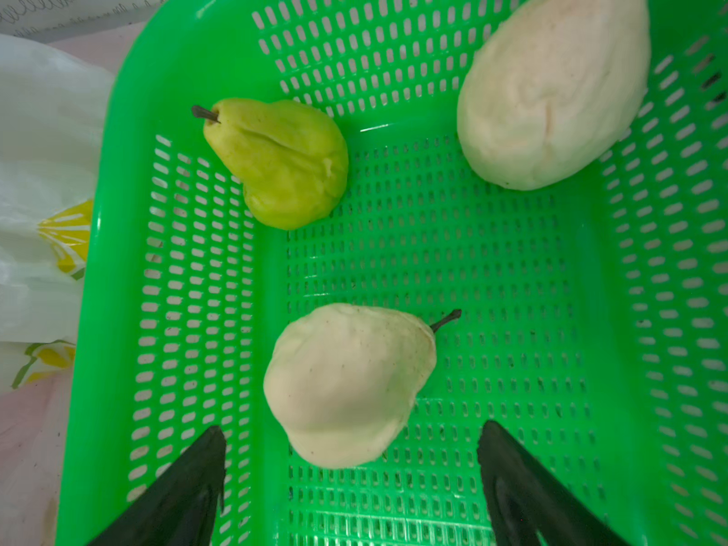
> Hey, how wide's the cream pear near (346,382)?
[A] 66mm
[B] 33mm
[C] 133mm
[A]
> For this photo, is the cream pear near (346,382) or the green pear near (280,160) closer to the camera?
[A] the cream pear
[B] the green pear
[A]
> How far are the green pear near (280,160) and the cream pear near (346,382) from each other?
[A] 172mm
[B] 104mm
[C] 284mm
[D] 63mm
[B]
